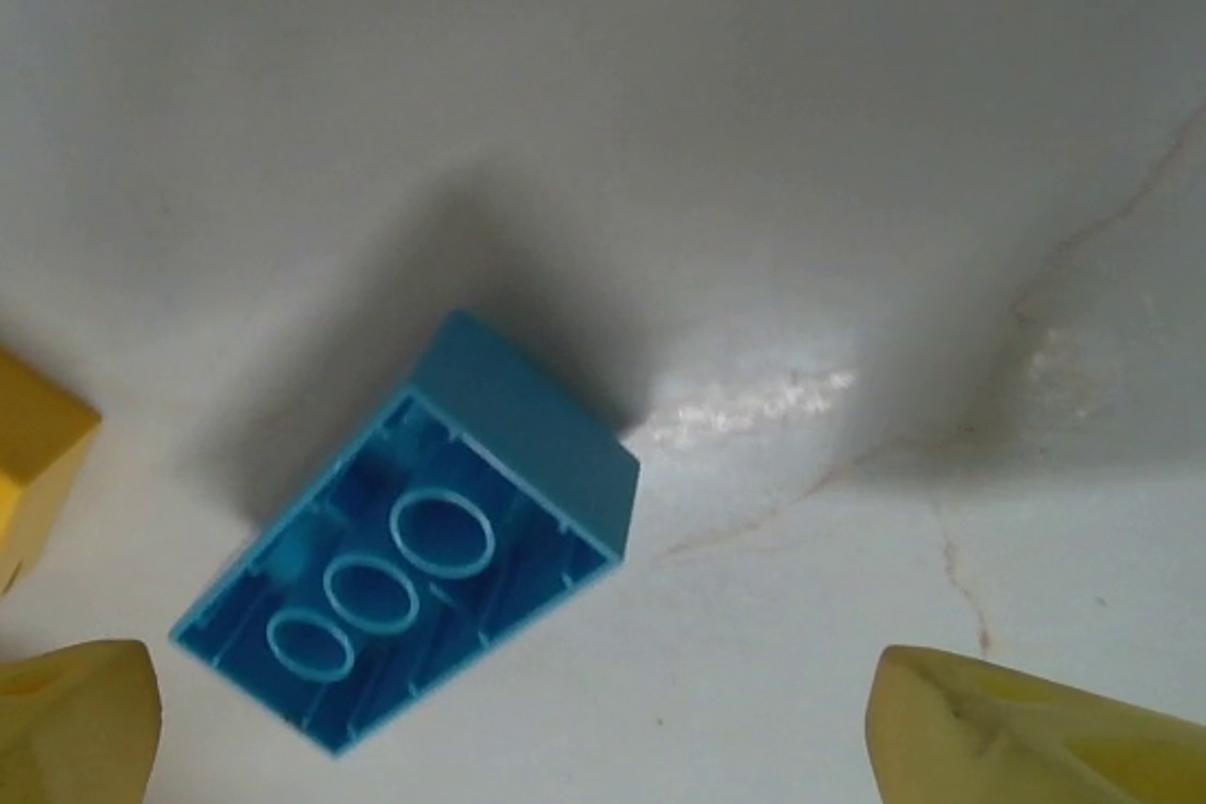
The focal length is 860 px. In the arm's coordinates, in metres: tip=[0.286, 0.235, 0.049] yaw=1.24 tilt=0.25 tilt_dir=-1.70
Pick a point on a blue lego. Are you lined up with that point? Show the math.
Blue lego: at (475, 505)
Spot straight below the gripper: (537, 614)
Error right in the picture: about -0.008 m
Error up in the picture: about 0.014 m
Picture right, in the arm's axes = (cos(yaw), sin(yaw)) = (cos(1.24), sin(1.24)) = (0.325, 0.946)
Picture up, in the arm's axes = (-sin(yaw), cos(yaw)) = (-0.946, 0.325)
Move = error right * picture right + error up * picture up = -0.008 * (0.325, 0.946) + 0.014 * (-0.946, 0.325) = (-0.016, -0.003) m
Goal = tip + move = (0.286, 0.235) + (-0.016, -0.003) = (0.270, 0.232) m
Length of the move = sqrt((-0.016)^2 + (-0.003)^2) = 0.016 m
Lined up (within 0.02 m)? 0.016 < 0.02, so yes
